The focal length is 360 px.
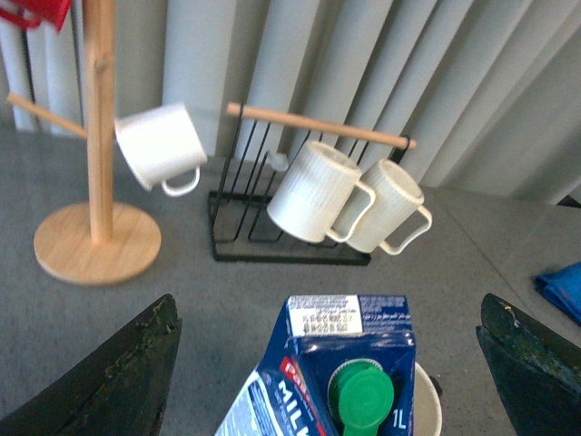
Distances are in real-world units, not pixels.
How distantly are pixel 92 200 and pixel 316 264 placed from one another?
11.32 inches

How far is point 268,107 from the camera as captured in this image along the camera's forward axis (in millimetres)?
587

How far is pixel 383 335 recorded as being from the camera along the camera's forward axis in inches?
7.41

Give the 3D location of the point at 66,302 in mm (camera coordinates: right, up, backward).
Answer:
(-218, -76, -349)

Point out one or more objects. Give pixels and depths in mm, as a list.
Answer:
- small white cup [162,148]: 339 mm

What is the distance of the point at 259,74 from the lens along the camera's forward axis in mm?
562

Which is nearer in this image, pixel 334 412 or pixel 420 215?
pixel 334 412

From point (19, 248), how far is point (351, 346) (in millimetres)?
374

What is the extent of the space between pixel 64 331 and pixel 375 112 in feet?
1.784

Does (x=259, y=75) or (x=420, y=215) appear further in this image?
(x=259, y=75)

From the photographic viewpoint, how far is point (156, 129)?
1.105 feet

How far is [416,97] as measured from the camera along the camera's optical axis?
61.5 cm

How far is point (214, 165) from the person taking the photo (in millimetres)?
612

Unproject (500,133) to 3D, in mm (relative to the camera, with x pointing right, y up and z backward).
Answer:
(469, 202, -803)

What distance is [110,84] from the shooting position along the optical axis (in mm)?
301

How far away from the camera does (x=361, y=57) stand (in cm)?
54.2

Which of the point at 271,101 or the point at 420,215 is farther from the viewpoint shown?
the point at 271,101

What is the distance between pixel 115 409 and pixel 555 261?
0.890 m
